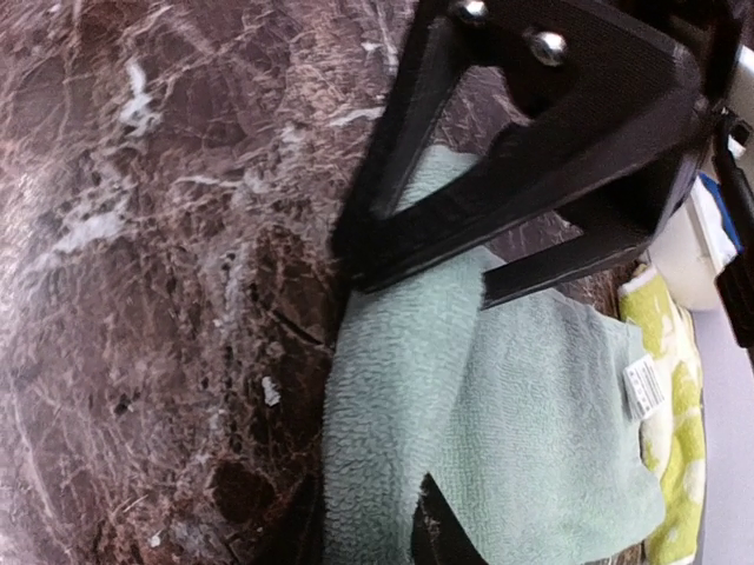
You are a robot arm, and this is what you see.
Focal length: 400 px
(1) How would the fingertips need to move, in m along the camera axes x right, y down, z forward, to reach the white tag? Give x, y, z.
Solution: (0.161, 0.013, 0.095)
